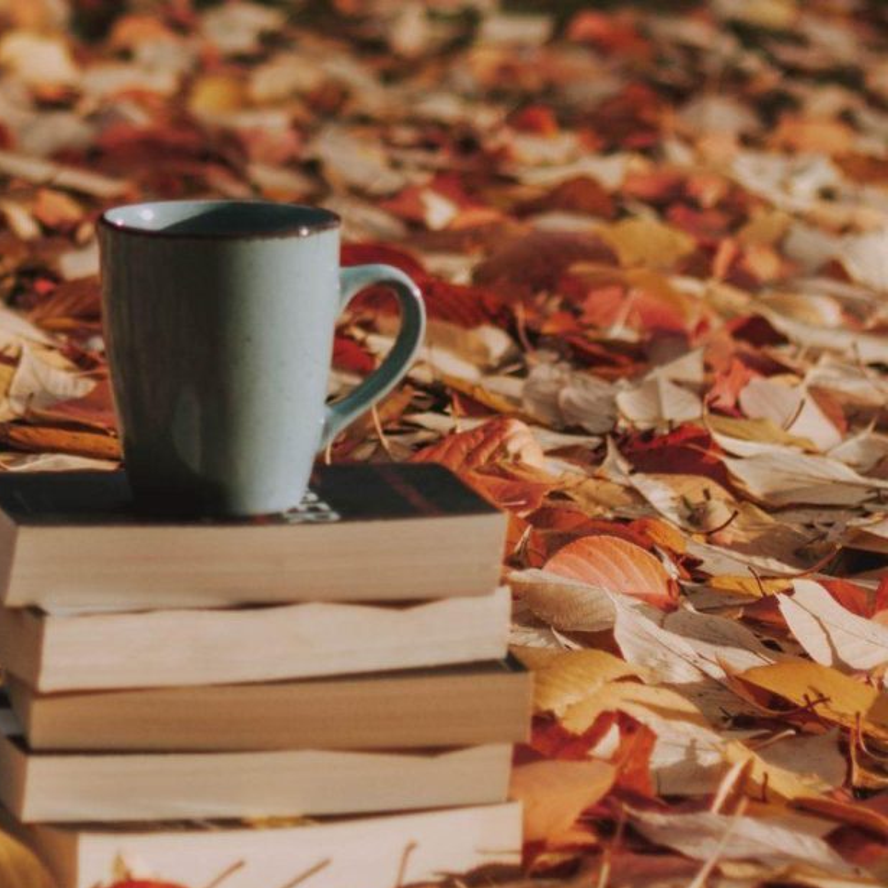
**Tell me how long the mug rim at <288, 227> is, end to end.
(A) 4.7 in
(B) 3.3 in**
(B) 3.3 in

**I'm wondering whether the teal mug at <231, 348> is less wide than 9.2 in.
(A) No
(B) Yes**
(B) Yes

**Estimate how far the mug rim at <288, 227> lies from the dark book cover at <316, 506> in the physical scene.
(A) 2.7 in
(B) 3.9 in**
(B) 3.9 in

